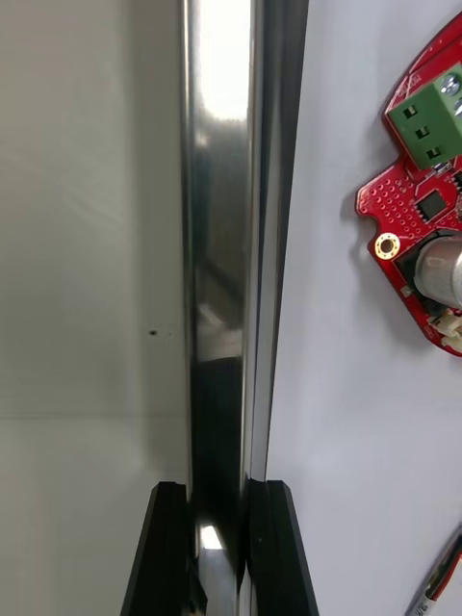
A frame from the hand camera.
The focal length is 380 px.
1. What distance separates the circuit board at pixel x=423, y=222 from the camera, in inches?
4 inches
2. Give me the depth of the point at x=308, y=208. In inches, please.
4 inches
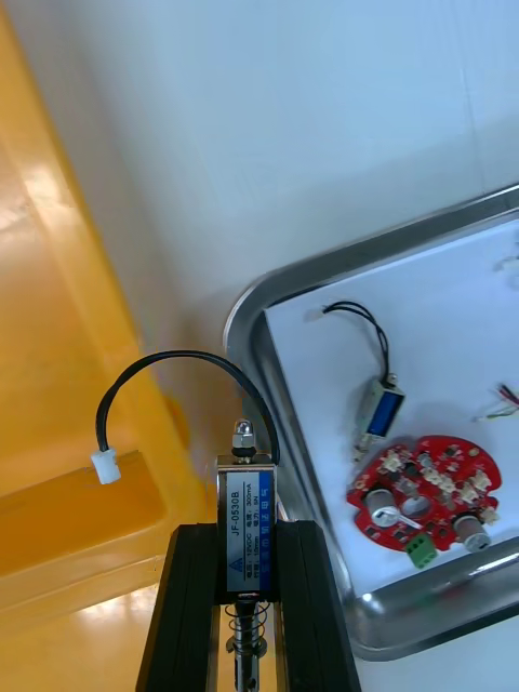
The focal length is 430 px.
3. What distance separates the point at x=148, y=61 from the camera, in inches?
8 inches
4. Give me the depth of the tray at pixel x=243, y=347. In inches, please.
8 inches
